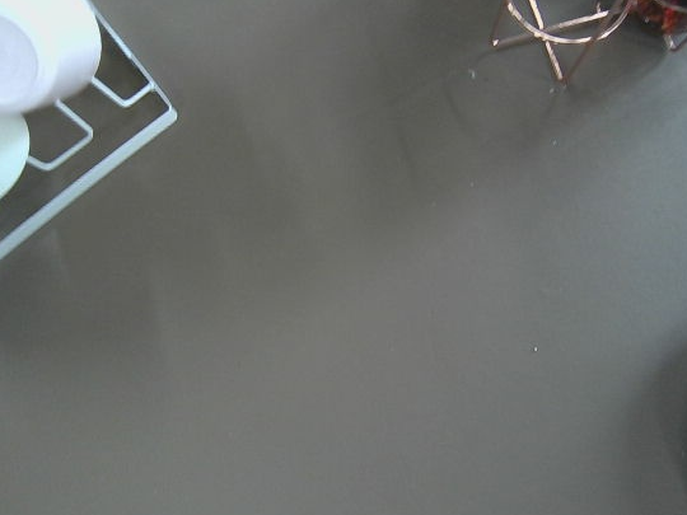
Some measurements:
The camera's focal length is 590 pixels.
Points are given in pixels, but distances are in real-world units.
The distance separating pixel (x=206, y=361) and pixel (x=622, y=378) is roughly 28 cm.
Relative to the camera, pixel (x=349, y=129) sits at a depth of 43 cm.
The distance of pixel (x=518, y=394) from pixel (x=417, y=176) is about 17 cm.
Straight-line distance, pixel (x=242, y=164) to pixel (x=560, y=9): 26 cm.
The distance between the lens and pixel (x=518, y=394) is 39 cm.
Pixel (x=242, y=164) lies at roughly 43 cm from the camera.
